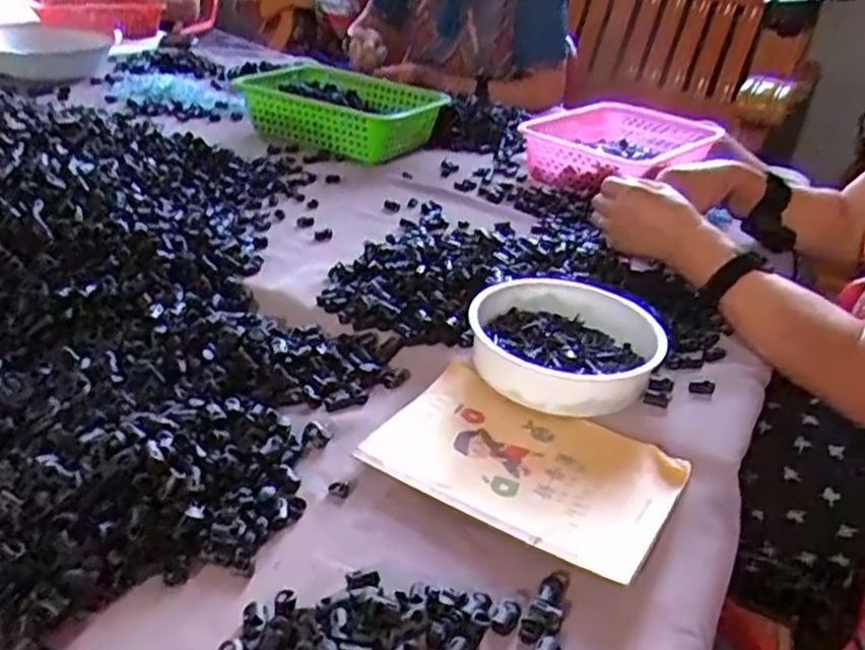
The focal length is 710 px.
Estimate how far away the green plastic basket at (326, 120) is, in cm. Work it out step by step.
Endpoints: (232, 85), (432, 131)
Real span ≈ 32.4 cm
Span in pixels = √((432 − 232)² + (131 − 85)²) = 205 px
Depth = focal length × real span / span in pixels = 710 × 32.4 / 205 = 112.2 cm
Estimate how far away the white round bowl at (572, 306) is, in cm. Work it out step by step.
Endpoints: (467, 312), (666, 356)
Real span ≈ 17.6 cm
Span in pixels = √((666 − 467)² + (356 − 312)²) = 204 px
Depth = focal length × real span / span in pixels = 710 × 17.6 / 204 = 61.3 cm
